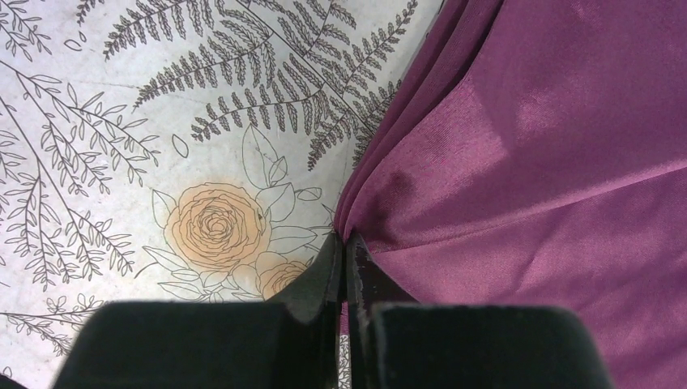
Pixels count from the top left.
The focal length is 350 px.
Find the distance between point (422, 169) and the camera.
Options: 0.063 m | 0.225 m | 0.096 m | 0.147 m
0.147 m

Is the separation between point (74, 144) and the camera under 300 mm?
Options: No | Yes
Yes

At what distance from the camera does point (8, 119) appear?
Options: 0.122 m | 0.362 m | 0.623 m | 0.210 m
0.122 m

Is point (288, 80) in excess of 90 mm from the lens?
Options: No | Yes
Yes

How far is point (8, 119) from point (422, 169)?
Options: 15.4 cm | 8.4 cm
15.4 cm

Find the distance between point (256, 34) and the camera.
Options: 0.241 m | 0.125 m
0.125 m

